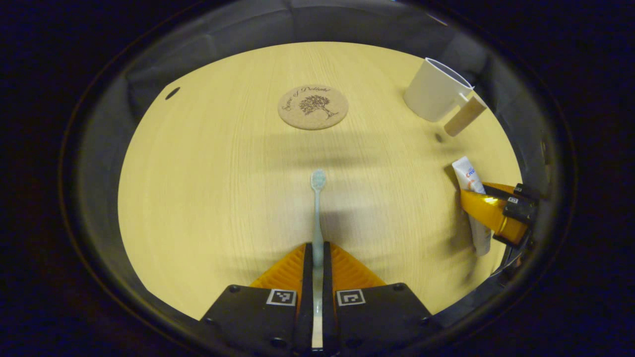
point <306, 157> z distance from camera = 177 millimeters
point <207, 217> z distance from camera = 156 millimeters
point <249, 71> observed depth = 241 millimeters
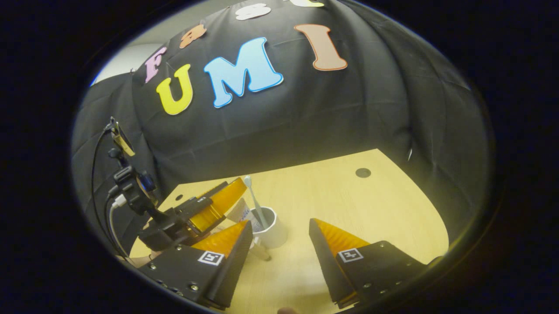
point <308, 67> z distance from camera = 432 millimeters
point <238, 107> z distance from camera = 555 millimeters
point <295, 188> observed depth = 438 millimeters
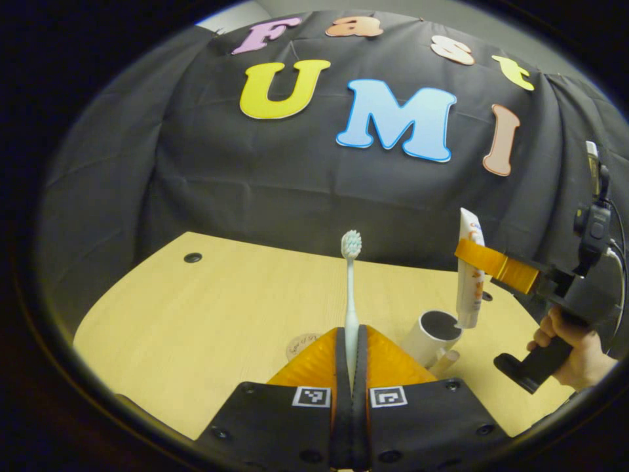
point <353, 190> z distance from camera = 748 millimeters
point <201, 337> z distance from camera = 313 millimeters
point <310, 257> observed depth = 713 millimeters
